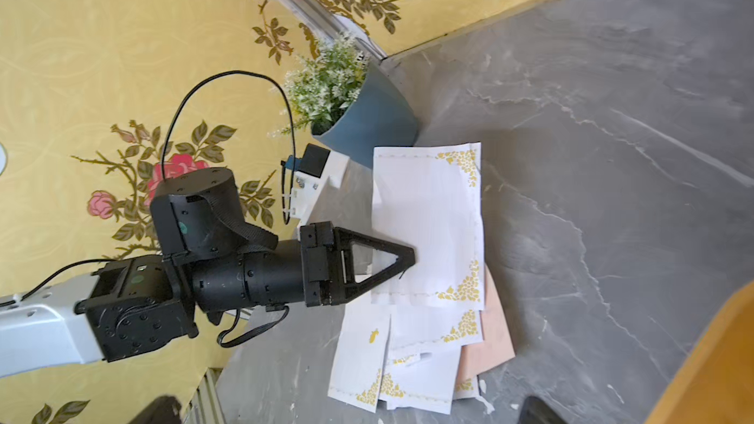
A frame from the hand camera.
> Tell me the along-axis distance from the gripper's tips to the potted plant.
It's 0.418 m.
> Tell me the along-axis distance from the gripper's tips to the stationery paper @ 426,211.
Estimated 0.220 m.
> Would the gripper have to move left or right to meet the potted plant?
right
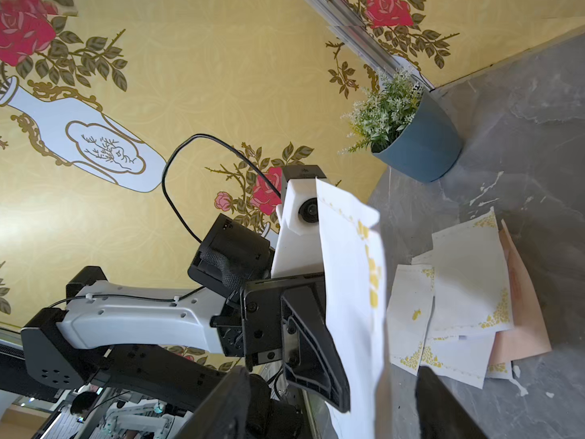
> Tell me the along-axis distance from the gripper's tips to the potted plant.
It's 0.417 m.
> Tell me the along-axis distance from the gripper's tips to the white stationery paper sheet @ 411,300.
Estimated 0.271 m.
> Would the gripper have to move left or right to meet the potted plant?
right
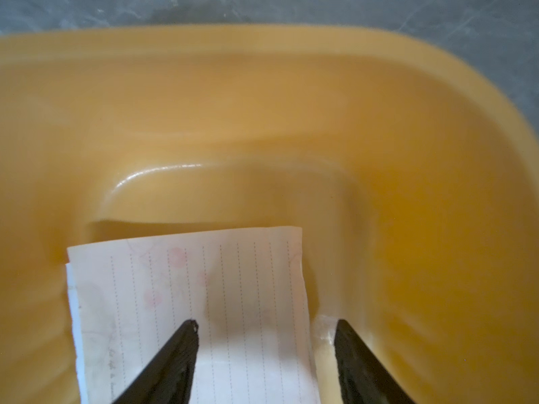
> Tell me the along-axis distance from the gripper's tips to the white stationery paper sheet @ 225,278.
It's 0.017 m.
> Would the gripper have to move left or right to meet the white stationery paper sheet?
left
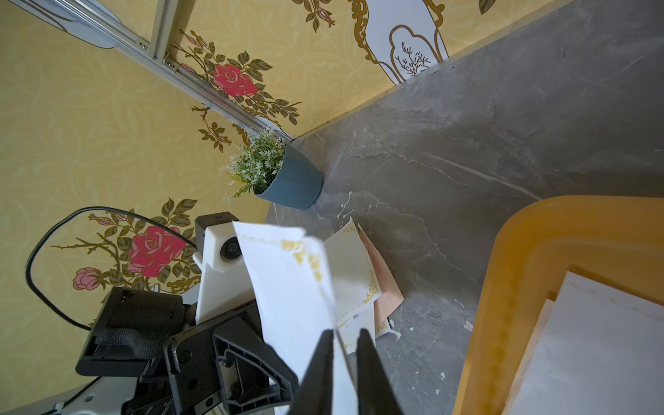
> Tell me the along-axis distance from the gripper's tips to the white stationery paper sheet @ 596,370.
It's 0.049 m.
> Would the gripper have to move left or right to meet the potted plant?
left
